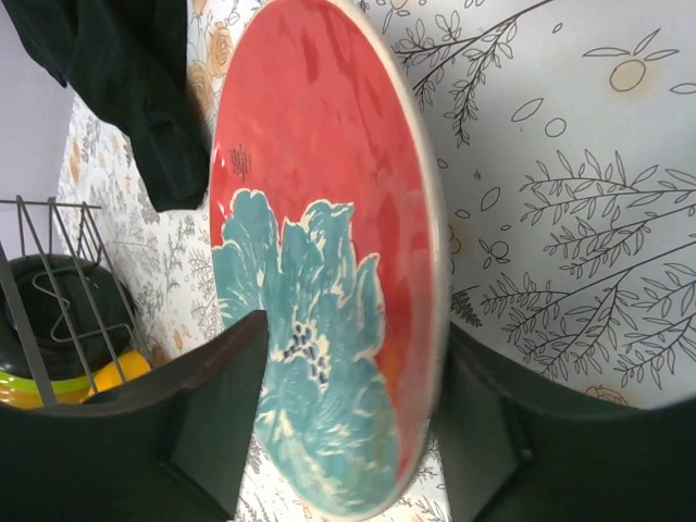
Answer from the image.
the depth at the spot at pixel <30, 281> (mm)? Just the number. 431
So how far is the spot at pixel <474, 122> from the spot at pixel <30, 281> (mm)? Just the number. 467
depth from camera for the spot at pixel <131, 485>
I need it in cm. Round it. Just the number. 6
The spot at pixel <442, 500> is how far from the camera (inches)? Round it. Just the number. 8
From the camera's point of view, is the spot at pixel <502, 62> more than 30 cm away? Nope
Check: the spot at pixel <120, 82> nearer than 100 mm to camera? Nope
